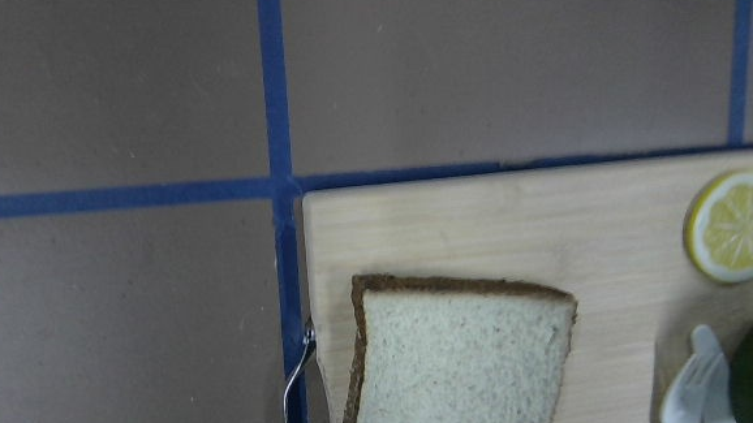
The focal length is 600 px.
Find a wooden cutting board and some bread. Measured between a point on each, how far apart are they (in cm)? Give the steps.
Wooden cutting board: pixel (592, 231), depth ≈ 29.2 cm
Bread: pixel (456, 372), depth ≈ 28.3 cm
Difference in the image plane ≈ 9.5 cm
Depth difference = 29.2 - 28.3 = 0.9 cm
Distance = sqrt(difference in the image plane^2 + depth difference^2) = sqrt(9.5^2 + 0.9^2) = 9.5 cm
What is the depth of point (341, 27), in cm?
26.6
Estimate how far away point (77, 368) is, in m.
0.276
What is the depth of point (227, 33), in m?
0.258
